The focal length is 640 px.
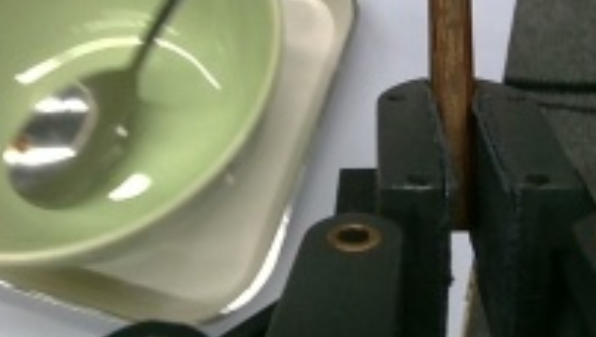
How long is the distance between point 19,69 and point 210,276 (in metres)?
0.097

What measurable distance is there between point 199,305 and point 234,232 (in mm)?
26

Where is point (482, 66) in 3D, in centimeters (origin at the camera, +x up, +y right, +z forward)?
(4.0, 7.4, 24.6)

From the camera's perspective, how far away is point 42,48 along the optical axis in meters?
0.233

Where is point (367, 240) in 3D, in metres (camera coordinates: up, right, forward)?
(-0.008, 0.008, 0.073)

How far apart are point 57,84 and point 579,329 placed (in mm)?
208

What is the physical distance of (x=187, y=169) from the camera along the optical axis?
22.5cm

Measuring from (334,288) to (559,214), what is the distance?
30mm

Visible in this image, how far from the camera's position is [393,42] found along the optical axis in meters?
0.252

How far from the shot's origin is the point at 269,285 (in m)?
0.220

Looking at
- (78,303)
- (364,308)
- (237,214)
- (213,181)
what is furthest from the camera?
(237,214)

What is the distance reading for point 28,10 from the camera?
0.225 m

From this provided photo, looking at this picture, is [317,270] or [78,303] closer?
[317,270]

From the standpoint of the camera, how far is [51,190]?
8.45 inches

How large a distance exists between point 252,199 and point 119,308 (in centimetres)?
5.3

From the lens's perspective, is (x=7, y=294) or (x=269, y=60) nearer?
(x=269, y=60)

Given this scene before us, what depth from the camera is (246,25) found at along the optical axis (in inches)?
8.02

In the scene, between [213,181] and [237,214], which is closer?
[213,181]

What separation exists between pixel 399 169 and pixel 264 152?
0.155 metres

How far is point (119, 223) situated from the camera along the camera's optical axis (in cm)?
21.8

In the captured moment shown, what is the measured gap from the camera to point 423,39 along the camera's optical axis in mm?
252

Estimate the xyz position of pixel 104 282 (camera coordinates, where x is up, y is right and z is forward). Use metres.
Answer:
(-0.035, -0.060, 0.220)

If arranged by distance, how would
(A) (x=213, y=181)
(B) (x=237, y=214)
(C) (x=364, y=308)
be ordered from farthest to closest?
1. (B) (x=237, y=214)
2. (A) (x=213, y=181)
3. (C) (x=364, y=308)
